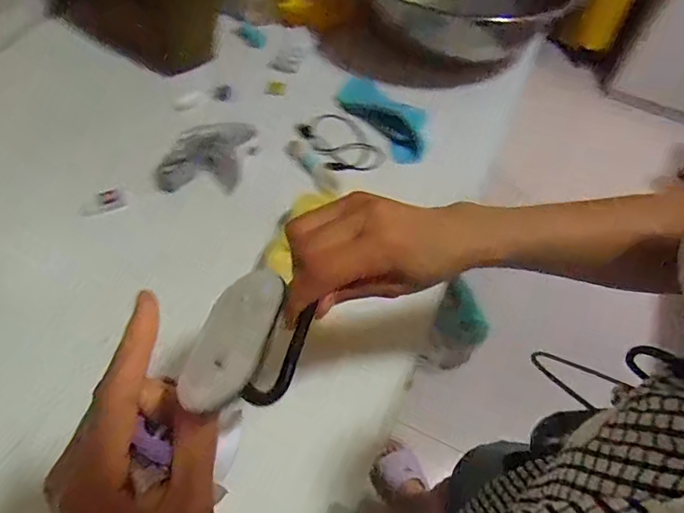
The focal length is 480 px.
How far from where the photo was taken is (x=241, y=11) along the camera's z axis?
77.2 centimetres

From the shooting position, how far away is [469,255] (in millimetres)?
300

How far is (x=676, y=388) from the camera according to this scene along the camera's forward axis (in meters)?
0.233

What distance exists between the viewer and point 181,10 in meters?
0.777

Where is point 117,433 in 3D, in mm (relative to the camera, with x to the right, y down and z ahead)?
(-86, 68, 184)

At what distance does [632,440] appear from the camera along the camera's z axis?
0.229m

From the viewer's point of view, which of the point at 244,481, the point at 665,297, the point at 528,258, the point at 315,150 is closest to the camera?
the point at 528,258

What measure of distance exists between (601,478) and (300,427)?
0.260 metres

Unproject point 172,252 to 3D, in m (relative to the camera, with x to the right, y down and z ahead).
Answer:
(-0.203, -0.005, 0.576)

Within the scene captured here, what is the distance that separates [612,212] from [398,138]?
347mm

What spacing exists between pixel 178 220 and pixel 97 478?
430 mm

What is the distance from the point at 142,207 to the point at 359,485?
38.8 centimetres

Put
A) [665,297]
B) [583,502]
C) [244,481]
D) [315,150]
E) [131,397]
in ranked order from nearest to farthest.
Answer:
[131,397], [583,502], [665,297], [244,481], [315,150]

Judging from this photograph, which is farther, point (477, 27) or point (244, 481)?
point (477, 27)

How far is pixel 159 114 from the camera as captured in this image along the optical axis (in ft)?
2.184

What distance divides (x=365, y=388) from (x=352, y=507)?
98 mm

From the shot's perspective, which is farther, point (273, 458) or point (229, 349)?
point (273, 458)

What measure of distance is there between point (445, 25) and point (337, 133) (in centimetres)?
22.3

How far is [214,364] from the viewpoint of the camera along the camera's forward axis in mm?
189

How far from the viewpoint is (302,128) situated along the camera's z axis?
25.57 inches

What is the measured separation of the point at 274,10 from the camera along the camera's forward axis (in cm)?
76.5

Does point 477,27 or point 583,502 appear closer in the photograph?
point 583,502

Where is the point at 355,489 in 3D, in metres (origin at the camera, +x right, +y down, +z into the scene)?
(0.012, 0.200, 0.412)
